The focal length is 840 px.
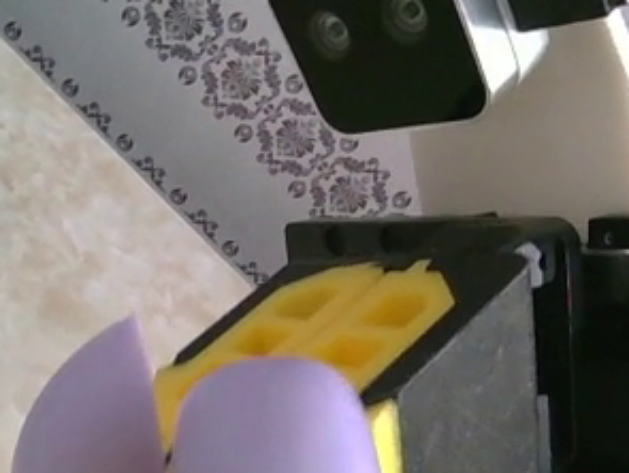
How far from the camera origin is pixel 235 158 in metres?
0.662

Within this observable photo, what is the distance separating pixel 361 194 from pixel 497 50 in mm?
511

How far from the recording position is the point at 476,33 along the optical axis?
142mm

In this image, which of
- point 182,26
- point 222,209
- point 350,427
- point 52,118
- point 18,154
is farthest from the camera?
point 222,209

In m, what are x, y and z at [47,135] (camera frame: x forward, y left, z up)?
(0.536, 0.170, 0.064)

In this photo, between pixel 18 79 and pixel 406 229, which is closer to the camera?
pixel 406 229

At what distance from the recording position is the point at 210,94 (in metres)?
0.646

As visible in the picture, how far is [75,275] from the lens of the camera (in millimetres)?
467

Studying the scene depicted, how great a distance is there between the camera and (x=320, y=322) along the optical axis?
13.6 cm

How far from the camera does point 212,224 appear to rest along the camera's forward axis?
68.7cm

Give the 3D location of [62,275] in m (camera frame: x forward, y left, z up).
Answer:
(0.459, 0.140, -0.022)

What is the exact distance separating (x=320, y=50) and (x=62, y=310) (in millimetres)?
319

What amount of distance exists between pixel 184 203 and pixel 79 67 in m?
0.132

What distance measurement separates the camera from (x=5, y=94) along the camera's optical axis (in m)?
0.529

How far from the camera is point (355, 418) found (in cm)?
8.1

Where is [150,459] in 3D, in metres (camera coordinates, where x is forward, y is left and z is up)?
(0.089, 0.018, -0.024)

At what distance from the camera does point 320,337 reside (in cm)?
13.1

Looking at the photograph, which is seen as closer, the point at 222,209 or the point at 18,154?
the point at 18,154

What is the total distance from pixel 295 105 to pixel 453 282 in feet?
1.702

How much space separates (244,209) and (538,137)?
52.3cm

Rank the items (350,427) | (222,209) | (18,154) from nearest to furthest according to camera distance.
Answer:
(350,427)
(18,154)
(222,209)

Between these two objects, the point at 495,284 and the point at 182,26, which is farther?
the point at 182,26
